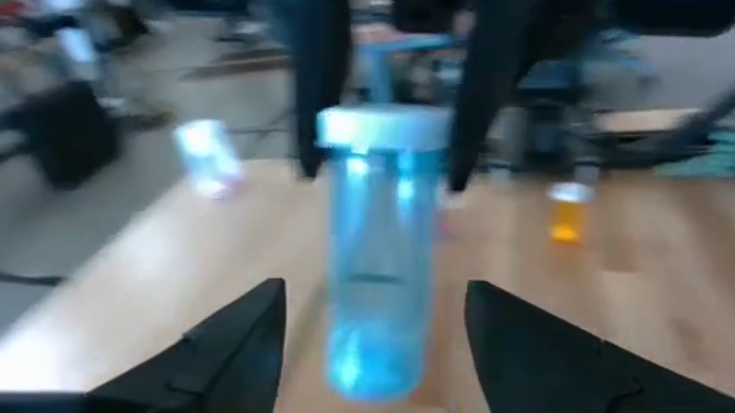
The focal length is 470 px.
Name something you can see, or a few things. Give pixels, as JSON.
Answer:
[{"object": "light blue medicine bottle", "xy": [374, 270]}]

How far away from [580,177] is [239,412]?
0.630 metres

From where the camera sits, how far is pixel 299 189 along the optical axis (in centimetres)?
40.2

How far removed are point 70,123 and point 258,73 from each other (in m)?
1.777

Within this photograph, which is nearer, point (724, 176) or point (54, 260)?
point (724, 176)

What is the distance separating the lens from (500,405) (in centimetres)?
8.9

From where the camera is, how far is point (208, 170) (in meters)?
0.415

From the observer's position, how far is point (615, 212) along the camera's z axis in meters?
0.550

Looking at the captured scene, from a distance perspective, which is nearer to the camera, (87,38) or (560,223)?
(560,223)

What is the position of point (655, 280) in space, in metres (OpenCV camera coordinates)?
(0.270, 0.070, 0.450)

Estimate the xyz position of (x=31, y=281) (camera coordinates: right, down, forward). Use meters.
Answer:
(-1.556, 0.348, 2.061)

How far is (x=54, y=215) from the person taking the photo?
2621 mm

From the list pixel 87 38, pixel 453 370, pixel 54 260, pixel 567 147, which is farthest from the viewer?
pixel 87 38

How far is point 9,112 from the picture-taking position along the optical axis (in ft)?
8.797

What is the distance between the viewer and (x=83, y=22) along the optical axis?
371.1cm

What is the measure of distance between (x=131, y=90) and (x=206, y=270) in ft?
14.617

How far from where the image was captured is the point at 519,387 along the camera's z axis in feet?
0.272

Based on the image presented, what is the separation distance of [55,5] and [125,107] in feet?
2.883
